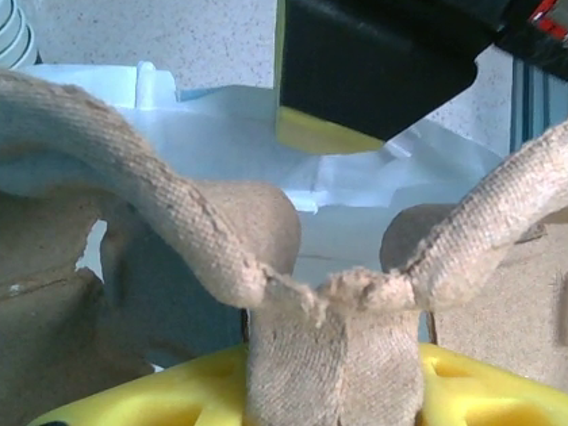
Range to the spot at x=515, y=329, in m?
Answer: The depth is 0.108 m.
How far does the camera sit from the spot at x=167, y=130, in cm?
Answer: Somewhere near 17.9 cm.
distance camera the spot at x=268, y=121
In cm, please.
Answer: Close to 17.9 cm.
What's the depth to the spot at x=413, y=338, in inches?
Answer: The depth is 2.6 in.
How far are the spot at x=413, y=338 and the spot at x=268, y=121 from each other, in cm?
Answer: Looks like 12.5 cm.
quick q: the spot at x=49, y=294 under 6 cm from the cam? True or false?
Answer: false
